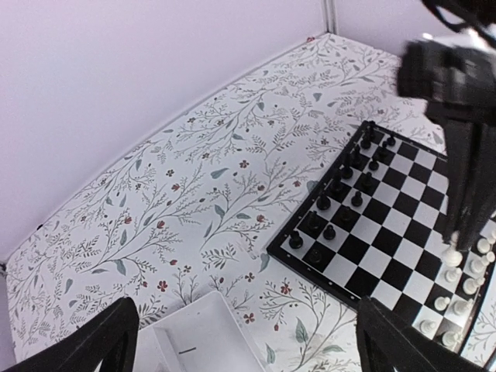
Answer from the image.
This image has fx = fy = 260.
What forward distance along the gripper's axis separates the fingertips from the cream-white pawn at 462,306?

~6.7 cm.

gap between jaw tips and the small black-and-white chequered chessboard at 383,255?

~25.6 cm.

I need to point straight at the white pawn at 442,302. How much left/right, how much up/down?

Right 22.3 cm, down 13.3 cm.

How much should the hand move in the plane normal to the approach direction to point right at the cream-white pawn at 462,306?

Right 24.9 cm, down 13.3 cm.

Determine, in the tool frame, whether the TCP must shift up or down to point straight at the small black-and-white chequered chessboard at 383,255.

Down.

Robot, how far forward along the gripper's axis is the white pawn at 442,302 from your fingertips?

~8.1 cm.

